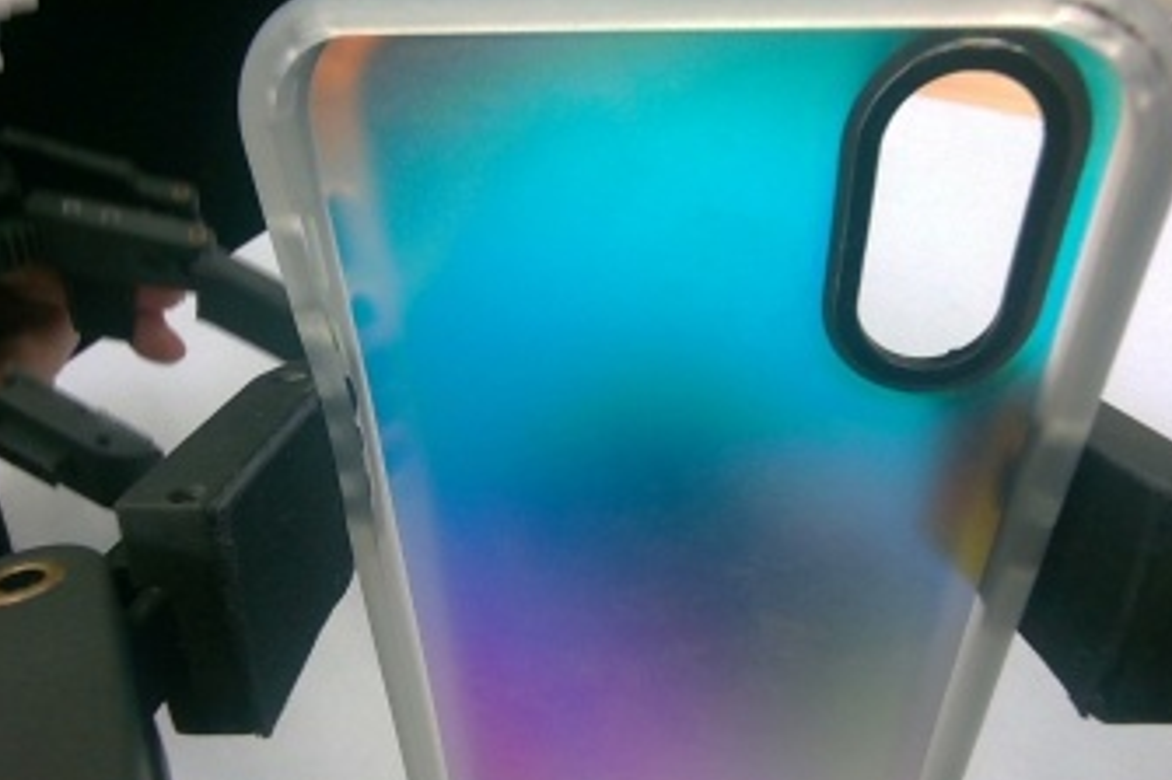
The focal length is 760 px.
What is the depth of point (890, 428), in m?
0.078
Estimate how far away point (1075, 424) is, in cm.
7.5
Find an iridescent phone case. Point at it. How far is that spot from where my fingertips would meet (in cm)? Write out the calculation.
Where the fingertips would meet: pixel (653, 456), depth ≈ 11.2 cm
Iridescent phone case: pixel (704, 508), depth ≈ 8.6 cm
Forward = object depth − fingertip depth = 8.6 − 11.2 = -2.6 cm
Right of the fingertips ≈ 0.4 cm
Down from the fingertips ≈ 0.4 cm
Distance = √(forward² + right² + down²) = √((-2.6)² + 0.4² + 0.4²) = 2.7 cm
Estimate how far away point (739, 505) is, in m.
0.085
